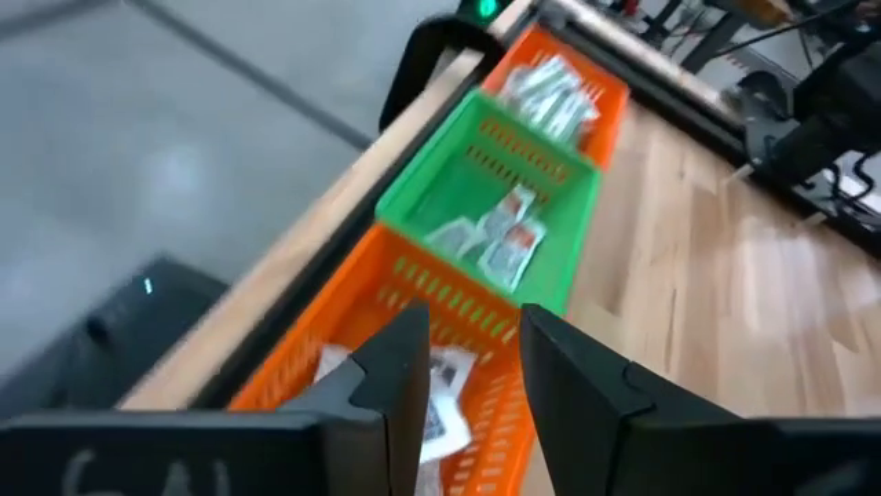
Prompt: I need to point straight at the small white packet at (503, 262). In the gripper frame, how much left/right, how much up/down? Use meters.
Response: 0.030 meters right; 0.056 meters down

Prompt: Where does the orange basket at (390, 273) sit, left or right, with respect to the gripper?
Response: left

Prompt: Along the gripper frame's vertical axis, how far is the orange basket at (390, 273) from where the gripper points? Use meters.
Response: 0.039 meters down

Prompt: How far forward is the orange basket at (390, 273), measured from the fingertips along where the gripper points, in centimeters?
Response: 12.8 centimeters

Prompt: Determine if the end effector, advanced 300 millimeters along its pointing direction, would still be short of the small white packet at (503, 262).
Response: no

